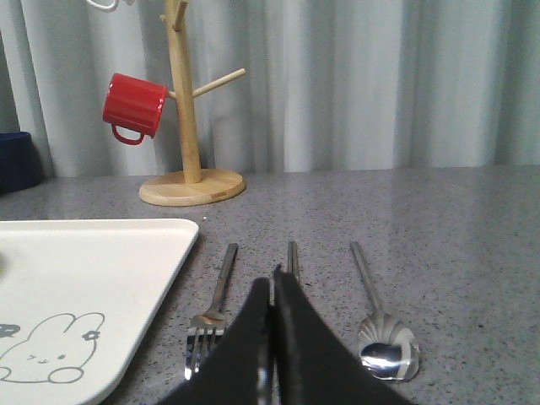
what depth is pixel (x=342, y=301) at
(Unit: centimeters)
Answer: It's 31.9cm away.
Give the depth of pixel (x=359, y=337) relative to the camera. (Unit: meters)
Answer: Looks like 0.275m.
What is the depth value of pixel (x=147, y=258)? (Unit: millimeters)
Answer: Around 395mm.
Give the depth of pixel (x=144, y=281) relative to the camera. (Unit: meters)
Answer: Pixel (x=144, y=281) sits about 0.356m away.
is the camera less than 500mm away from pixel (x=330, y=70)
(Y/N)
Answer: N
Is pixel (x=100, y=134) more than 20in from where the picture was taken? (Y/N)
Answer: Y
